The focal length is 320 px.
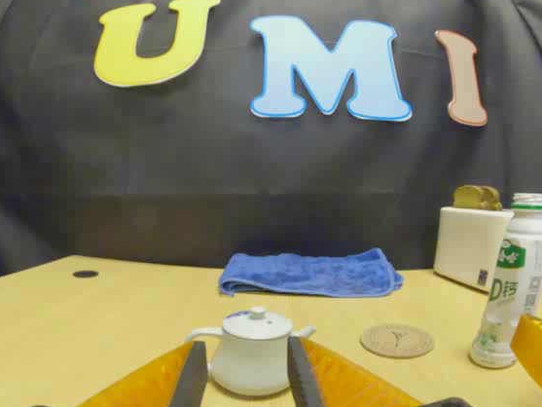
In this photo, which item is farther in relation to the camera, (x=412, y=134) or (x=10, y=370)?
(x=412, y=134)

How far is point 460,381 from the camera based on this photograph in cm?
22.3

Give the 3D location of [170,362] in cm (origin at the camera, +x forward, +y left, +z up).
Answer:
(11.1, 4.1, -7.8)

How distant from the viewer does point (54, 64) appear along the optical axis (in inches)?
24.71

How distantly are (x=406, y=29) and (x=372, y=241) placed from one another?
666 mm

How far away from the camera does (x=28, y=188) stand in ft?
2.12

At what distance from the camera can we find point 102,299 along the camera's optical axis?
447 mm

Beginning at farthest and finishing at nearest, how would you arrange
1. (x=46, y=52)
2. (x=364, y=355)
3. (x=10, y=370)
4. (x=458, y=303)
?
1. (x=46, y=52)
2. (x=458, y=303)
3. (x=364, y=355)
4. (x=10, y=370)

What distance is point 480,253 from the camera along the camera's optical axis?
491 mm

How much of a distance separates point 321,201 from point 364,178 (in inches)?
4.68

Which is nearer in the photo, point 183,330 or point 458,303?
point 183,330

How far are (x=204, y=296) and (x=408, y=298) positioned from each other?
0.37m

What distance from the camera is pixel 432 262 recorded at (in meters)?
0.70

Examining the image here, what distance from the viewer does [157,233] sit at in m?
0.70

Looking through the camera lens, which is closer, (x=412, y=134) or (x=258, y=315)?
(x=258, y=315)

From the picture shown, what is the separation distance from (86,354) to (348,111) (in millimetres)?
733

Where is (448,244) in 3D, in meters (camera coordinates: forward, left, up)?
(0.602, -0.398, -0.102)

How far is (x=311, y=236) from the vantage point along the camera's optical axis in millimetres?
703

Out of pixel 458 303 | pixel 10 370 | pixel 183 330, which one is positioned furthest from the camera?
pixel 458 303

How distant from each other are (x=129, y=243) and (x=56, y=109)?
0.46 meters

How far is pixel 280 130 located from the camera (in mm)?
693

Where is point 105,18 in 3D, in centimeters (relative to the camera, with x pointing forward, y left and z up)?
(65.4, 46.7, 62.6)

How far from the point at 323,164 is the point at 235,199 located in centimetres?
22.0
